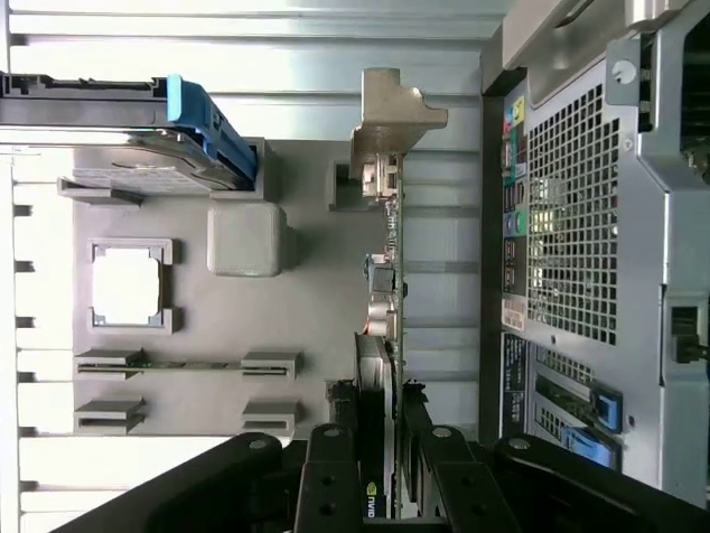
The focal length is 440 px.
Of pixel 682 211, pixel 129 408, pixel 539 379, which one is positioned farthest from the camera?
pixel 129 408

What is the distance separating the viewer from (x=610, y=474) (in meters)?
0.09

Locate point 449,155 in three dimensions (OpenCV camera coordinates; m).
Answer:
(0.067, -0.079, 0.314)

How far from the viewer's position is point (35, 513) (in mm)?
319

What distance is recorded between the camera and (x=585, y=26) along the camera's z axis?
0.23 m

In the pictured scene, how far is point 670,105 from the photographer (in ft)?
0.54

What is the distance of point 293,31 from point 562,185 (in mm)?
214

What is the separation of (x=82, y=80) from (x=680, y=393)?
239 millimetres

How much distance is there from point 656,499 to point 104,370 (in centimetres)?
29.9

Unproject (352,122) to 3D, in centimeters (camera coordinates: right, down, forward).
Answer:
(-0.2, -10.2, 31.4)

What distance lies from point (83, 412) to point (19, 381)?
0.08 m

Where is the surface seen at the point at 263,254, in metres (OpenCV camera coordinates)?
(-0.035, -0.004, 0.170)

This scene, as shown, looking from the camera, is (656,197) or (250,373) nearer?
(656,197)

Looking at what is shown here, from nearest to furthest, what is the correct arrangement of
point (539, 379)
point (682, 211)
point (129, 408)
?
point (682, 211) → point (539, 379) → point (129, 408)

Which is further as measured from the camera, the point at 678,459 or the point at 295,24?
the point at 295,24

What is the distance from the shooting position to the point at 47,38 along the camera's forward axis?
31.2cm

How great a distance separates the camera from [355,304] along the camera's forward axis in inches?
12.27

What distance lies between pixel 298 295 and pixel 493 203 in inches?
5.84

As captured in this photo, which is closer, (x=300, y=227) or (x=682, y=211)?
(x=682, y=211)

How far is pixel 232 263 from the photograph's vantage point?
0.557ft

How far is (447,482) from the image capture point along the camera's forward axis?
0.08 metres

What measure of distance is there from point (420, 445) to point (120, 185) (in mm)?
231

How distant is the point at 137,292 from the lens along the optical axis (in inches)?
11.55
